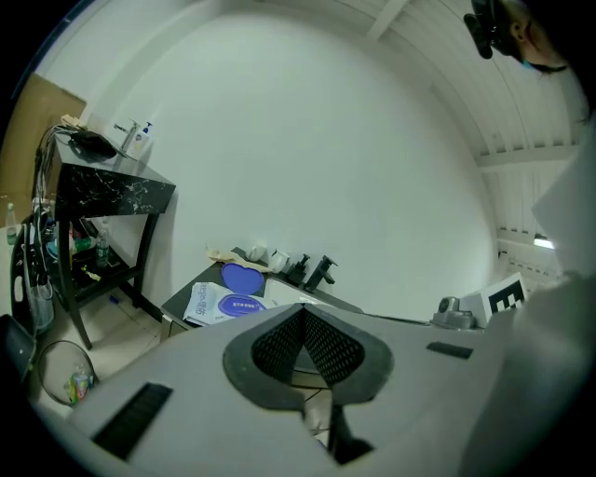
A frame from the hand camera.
The camera is separated from the pack seen at <227, 305> by 24.1 cm.
The range from the camera to point <264, 155> is 56.6 cm.
Between point <408, 193> and point <221, 125>, the nearer to the camera turns out to be point <221, 125>.
Between point <400, 271> and point <232, 282>, the one closer to the camera is point <232, 282>.
Of the two, point <399, 244> and point <318, 358>, the farther is point <399, 244>.
